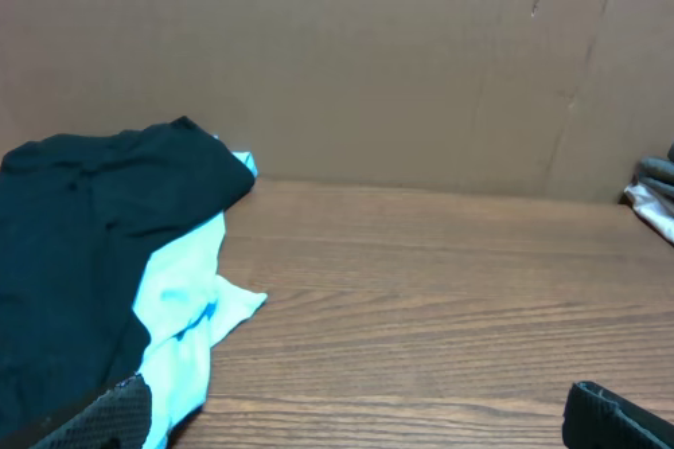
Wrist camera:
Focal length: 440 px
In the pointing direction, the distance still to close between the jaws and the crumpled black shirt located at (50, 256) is 22.3 cm.
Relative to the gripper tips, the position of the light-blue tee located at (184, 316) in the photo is higher.
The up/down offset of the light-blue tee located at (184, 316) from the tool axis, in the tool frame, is 12.0 cm down.
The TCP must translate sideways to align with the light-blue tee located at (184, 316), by 13.1 cm left.
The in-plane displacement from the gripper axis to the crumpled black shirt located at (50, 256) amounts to 23.8 cm left and 8.3 cm down.
